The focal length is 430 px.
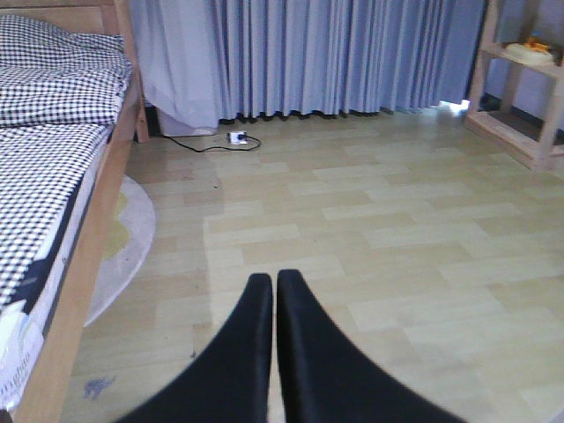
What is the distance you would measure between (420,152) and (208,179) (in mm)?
1146

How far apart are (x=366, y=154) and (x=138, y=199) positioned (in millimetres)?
1190

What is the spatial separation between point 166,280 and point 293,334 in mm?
1452

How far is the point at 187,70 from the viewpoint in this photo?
7.524ft

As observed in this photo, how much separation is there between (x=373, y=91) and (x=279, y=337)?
2785mm

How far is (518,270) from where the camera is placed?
4.985 ft

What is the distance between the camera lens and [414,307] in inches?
51.82

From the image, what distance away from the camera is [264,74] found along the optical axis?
2599mm

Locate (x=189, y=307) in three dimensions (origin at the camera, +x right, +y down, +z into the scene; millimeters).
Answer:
(-264, 354, 1376)

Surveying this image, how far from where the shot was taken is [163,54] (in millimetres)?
2232

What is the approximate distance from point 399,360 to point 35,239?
0.949 metres

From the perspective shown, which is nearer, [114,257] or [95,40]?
[114,257]

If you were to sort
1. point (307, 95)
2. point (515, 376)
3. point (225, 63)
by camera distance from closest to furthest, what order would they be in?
point (515, 376), point (225, 63), point (307, 95)

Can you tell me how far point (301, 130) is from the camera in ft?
8.649

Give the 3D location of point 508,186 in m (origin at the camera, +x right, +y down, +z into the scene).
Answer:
(1.085, -0.038, 2.037)

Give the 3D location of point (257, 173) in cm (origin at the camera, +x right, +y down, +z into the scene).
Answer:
(-7.7, -10.4, 215.0)

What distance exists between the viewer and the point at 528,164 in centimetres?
222.5

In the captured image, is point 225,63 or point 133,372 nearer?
point 133,372

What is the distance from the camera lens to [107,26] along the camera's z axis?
208.8 cm

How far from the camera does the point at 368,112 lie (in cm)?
285.9

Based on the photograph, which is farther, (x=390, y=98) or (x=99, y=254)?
(x=390, y=98)

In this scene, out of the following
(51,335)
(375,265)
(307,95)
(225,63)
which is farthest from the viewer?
(307,95)

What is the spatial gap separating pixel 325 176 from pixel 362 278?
2.420ft
